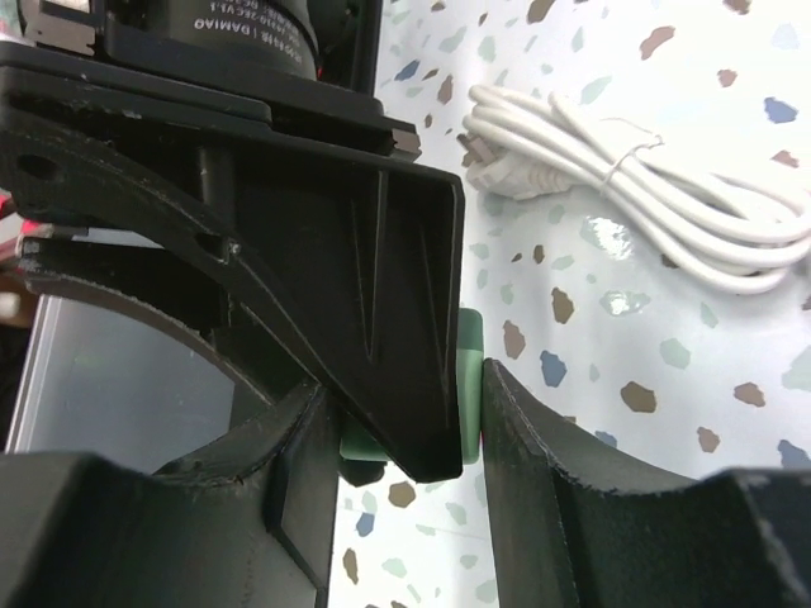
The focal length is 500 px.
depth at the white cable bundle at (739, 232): 182 mm.
